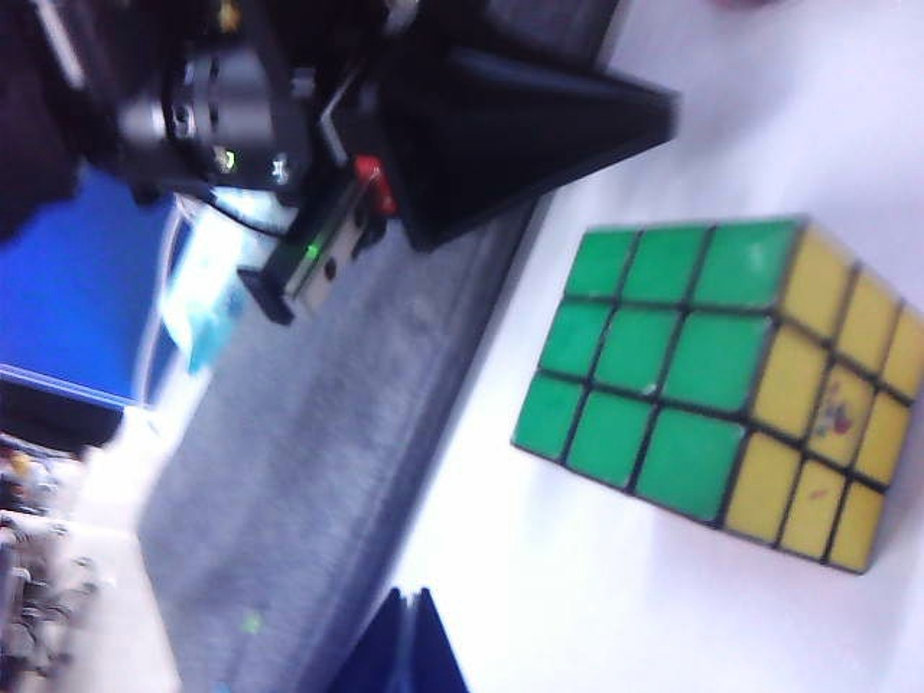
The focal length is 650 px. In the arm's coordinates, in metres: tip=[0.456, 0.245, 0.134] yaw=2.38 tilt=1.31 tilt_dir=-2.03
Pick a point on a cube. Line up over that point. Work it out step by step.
Cube: at (729, 376)
Going straight down, the gripper lands at: (763, 688)
Gap right in the image ≈ 0.037 m, after correcting for the viewing angle (in raw pixels, the point is left of the landing spot)
Gap up in the image ≈ 0.039 m
Image right, in the arm's axes = (cos(yaw), sin(yaw)) = (cos(2.38), sin(2.38)) = (-0.724, 0.690)
Image up, in the arm's axes = (-sin(yaw), cos(yaw)) = (-0.690, -0.724)
Move = gap right · image right + gap up · image up = 0.037 · (-0.724, 0.690) + 0.039 · (-0.690, -0.724) = (-0.054, -0.003) m
New position = tip + move = (0.456, 0.245) + (-0.054, -0.003) = (0.402, 0.242) m
Distance to move = √((-0.054)² + (-0.003)²) = 0.054 m
Lined up to begin with (within 0.02 m)? 0.054 ≥ 0.02, so no
